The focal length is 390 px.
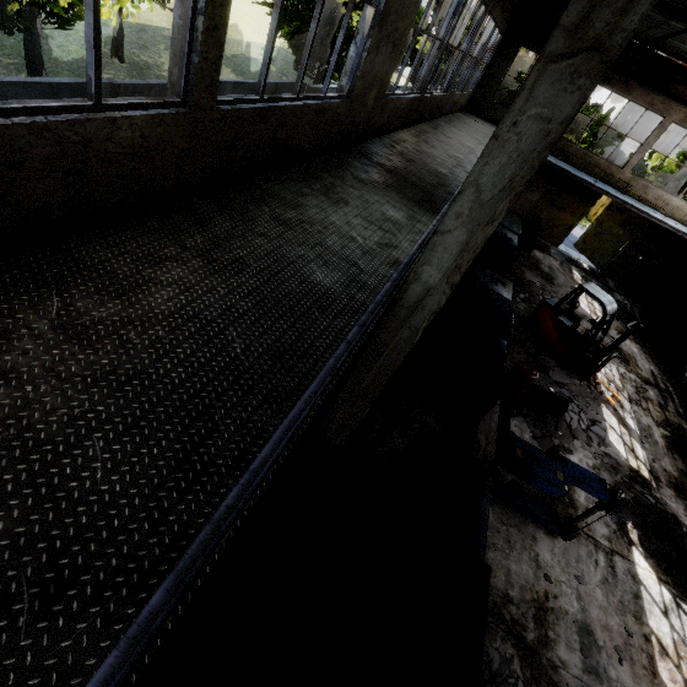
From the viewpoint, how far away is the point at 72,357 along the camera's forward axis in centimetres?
245

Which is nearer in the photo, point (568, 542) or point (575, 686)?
point (575, 686)

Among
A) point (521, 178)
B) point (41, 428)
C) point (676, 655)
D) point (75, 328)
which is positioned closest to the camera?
point (41, 428)

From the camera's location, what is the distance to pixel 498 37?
755 inches

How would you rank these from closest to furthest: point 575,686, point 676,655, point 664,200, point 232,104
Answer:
point 232,104, point 575,686, point 676,655, point 664,200

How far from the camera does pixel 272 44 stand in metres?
4.26

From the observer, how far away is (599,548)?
27.7ft

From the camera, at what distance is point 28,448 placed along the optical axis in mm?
2009

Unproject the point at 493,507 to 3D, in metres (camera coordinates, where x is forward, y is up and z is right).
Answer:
(8.15, -3.35, 3.07)

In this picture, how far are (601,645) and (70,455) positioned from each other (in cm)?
891

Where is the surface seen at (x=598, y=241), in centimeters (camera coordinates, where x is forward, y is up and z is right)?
(2414, 629, 1559)

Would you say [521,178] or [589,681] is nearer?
[521,178]

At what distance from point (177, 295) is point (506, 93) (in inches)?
1055

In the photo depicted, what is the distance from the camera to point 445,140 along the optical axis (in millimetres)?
12767

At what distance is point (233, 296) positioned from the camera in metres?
3.43

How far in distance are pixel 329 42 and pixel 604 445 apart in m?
21.1

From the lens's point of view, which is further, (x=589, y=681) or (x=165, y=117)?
(x=589, y=681)

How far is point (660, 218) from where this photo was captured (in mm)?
19230

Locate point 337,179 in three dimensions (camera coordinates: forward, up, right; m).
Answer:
(6.45, 2.72, -0.10)

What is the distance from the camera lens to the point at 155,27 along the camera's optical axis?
27.4m

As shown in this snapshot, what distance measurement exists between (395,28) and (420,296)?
5.77 m

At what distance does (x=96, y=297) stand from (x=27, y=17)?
1376 cm

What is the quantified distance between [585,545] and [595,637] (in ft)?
5.80
